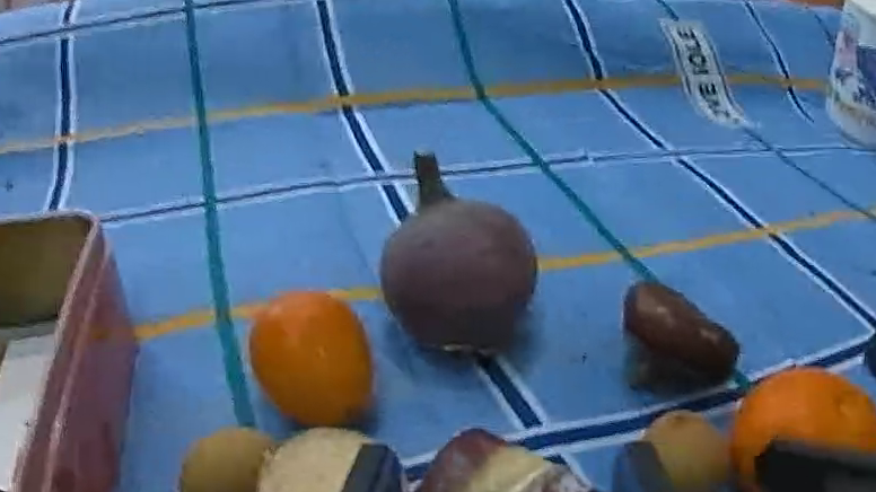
With respect to the dark brown fruit located at column 458, row 273, where is the blue cloth located at column 546, row 95 in depth from the camera: closer or farther?
A) farther B) closer
Answer: A)
The dark brown fruit located at column 458, row 273 stays where it is. Does the blue cloth located at column 546, row 95 need to move up or down in the image to get there?
A) down B) up
Answer: A)
With the gripper camera view in mind, would the dark brown fruit located at column 458, row 273 be narrower than 3 cm?
A) No B) Yes
Answer: A)
